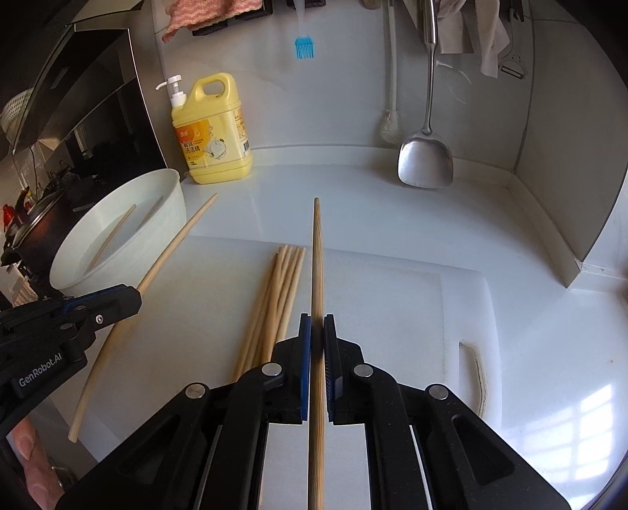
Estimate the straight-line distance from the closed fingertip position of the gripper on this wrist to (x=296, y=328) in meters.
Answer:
0.078

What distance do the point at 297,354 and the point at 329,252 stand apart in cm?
18.3

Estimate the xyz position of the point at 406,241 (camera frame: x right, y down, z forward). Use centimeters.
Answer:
(11.0, -3.3, 27.8)

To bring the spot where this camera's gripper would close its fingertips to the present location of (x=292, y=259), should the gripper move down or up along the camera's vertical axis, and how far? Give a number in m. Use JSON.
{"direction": "up", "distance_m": 0.045}

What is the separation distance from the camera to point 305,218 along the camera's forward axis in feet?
1.061

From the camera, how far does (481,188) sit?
362mm

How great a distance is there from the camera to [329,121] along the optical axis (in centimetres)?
39.1

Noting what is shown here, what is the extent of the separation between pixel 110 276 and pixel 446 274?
38.1 centimetres

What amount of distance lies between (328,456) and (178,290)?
22.8 cm

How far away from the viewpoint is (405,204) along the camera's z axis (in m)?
0.330

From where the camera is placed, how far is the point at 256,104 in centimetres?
38.4

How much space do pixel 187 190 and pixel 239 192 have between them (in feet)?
0.494

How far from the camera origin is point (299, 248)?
260 millimetres

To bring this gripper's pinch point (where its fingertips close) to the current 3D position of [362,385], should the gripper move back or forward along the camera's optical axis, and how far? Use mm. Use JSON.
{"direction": "back", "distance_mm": 59}

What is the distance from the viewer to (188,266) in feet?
0.884

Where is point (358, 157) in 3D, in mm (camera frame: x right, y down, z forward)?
(81, -209, 419)

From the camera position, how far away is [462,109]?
0.992 feet

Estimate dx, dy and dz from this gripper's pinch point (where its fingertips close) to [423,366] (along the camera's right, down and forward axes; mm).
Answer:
(85, 43, 40)

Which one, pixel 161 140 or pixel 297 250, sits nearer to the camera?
pixel 297 250

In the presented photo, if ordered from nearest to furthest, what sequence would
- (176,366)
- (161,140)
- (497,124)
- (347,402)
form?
(347,402) < (176,366) < (497,124) < (161,140)

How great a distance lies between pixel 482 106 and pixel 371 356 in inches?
17.96

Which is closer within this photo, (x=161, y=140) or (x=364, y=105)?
(x=364, y=105)

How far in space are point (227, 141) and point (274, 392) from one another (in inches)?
16.93

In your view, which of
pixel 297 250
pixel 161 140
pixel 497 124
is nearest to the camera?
pixel 297 250

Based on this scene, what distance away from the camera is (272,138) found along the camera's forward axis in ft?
1.433

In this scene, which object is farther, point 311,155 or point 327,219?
point 311,155

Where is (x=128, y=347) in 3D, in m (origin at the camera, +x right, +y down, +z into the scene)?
(-0.206, 0.088, 0.196)
